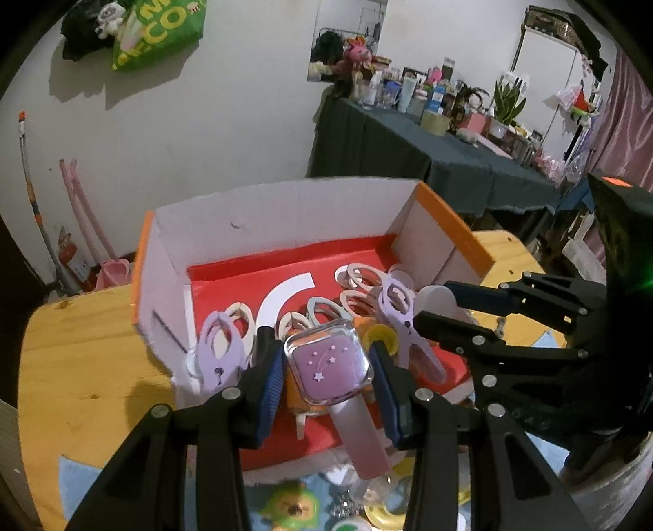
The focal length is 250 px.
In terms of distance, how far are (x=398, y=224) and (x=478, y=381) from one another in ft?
0.790

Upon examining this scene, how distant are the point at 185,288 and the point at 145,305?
0.122 m

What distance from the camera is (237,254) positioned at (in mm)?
248

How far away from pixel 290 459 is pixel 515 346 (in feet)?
0.591

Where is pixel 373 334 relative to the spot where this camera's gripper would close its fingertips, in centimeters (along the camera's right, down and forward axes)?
(4.0, 0.8, 7.6)

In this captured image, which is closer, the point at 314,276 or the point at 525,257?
the point at 314,276

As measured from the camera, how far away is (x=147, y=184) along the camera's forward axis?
0.836 meters

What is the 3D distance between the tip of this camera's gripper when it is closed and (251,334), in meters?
0.106

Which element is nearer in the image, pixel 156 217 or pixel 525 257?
pixel 156 217

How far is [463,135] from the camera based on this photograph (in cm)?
69.9

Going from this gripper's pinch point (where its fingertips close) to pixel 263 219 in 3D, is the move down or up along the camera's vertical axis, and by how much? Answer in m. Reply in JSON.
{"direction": "up", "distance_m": 0.096}

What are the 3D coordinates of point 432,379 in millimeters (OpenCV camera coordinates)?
(98, 88, 205)

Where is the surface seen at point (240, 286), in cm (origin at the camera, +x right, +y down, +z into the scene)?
(-9.4, 0.3, 26.2)

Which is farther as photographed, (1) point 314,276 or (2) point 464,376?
(1) point 314,276

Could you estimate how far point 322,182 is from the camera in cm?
22.2

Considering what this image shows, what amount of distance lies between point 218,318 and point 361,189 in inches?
7.27

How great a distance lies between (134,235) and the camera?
0.982 metres

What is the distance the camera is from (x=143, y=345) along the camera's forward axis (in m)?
0.208

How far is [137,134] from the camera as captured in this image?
25.36 inches

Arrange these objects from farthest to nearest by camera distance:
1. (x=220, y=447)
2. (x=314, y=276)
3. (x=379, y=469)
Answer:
(x=314, y=276) → (x=379, y=469) → (x=220, y=447)

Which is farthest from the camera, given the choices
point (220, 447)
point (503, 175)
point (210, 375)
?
point (503, 175)

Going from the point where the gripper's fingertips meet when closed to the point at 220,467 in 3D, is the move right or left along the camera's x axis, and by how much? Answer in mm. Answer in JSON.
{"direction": "left", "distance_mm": 26}

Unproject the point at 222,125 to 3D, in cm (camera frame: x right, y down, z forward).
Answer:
(-42.8, -64.4, 80.7)

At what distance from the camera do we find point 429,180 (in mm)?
538

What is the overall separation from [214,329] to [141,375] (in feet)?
0.358

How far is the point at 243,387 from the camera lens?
0.267 ft

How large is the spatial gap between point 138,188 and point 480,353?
1.253m
